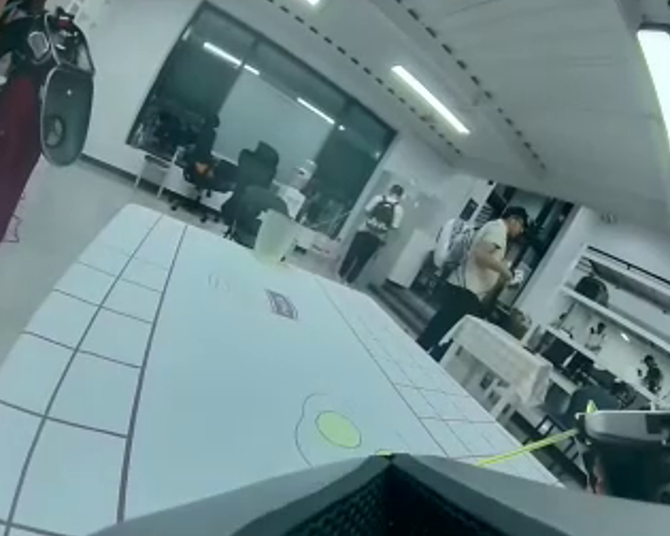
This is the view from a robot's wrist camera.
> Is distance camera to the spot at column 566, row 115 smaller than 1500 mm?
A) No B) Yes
A) No
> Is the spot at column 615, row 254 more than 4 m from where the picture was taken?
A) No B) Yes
B) Yes
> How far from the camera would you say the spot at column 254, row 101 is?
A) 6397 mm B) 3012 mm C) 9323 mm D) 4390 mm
D) 4390 mm
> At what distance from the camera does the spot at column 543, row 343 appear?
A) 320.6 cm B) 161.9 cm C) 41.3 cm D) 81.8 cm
A) 320.6 cm
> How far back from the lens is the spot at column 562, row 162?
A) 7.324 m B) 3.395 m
B) 3.395 m
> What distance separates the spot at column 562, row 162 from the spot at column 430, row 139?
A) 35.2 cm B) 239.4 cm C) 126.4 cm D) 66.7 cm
B) 239.4 cm
